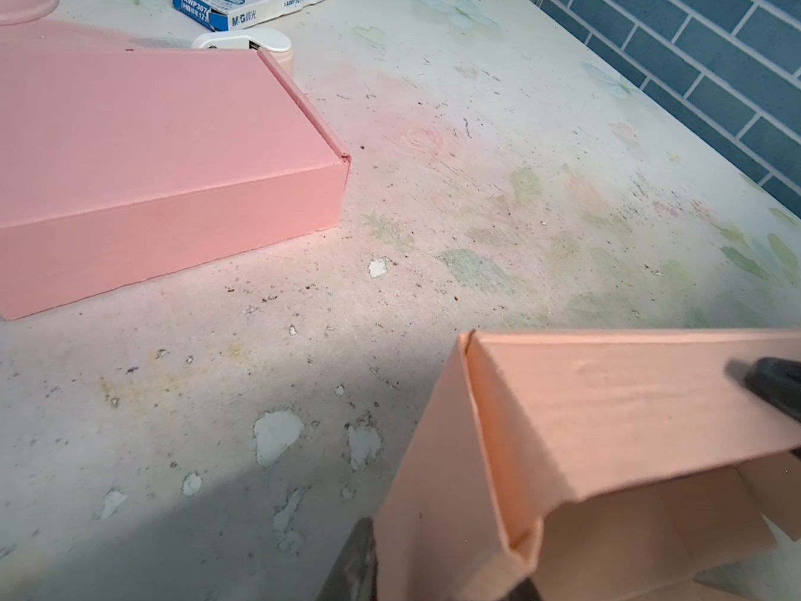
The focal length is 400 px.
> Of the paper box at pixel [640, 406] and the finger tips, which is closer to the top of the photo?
The paper box at pixel [640, 406].
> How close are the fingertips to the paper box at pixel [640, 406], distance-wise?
56 mm.
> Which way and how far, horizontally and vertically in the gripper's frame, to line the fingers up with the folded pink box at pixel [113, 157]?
123 mm to the left, then 63 mm up.
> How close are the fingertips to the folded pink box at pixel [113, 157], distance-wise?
177 mm.
